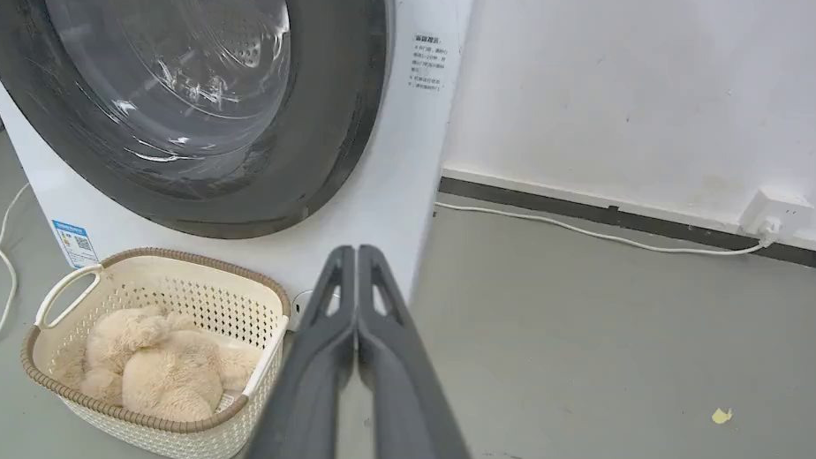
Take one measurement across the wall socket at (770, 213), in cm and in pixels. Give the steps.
Actual size: about 12.1 cm
Opposite edges: (746, 208), (809, 223)
Apparent size = sqrt((809 - 746)^2 + (223 - 208)^2) = 65 px
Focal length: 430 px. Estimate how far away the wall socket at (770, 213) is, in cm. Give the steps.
Distance from the camera = focal length * actual size / apparent size = 430 * 12.1 / 65 = 80.0 cm
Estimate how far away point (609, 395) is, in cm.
65.6
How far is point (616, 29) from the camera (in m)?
0.760
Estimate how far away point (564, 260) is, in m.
0.892
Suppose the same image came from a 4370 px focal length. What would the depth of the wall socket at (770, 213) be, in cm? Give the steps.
Distance from the camera = focal length * actual size / apparent size = 4370 * 12.1 / 65 = 813.5 cm
